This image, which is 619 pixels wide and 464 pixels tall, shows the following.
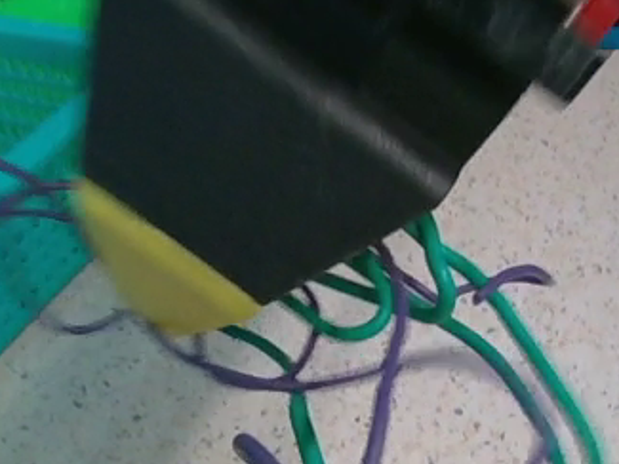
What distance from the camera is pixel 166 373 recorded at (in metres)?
0.351

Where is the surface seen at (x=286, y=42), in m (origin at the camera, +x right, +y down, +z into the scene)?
(-0.003, -0.026, 0.104)

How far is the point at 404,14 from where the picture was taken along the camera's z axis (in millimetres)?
99

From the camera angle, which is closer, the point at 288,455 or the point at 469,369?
the point at 288,455

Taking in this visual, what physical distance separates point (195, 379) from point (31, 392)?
7.9 centimetres

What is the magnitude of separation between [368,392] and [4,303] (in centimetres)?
17.6

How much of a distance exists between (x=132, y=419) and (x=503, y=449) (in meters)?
0.164

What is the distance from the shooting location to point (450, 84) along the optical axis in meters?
0.102

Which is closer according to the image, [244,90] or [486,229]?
[244,90]

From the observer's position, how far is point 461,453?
0.988 ft

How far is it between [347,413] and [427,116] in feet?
0.784

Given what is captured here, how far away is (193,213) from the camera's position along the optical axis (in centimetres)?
11.1

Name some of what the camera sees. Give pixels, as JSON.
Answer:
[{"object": "cables", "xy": [376, 390]}]

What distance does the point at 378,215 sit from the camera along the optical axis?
10.4 centimetres

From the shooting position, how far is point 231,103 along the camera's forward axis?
0.340ft

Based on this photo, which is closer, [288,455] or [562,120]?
[288,455]

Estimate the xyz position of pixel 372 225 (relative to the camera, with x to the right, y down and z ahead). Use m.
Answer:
(0.009, -0.001, 0.105)

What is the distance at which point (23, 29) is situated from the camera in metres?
0.400
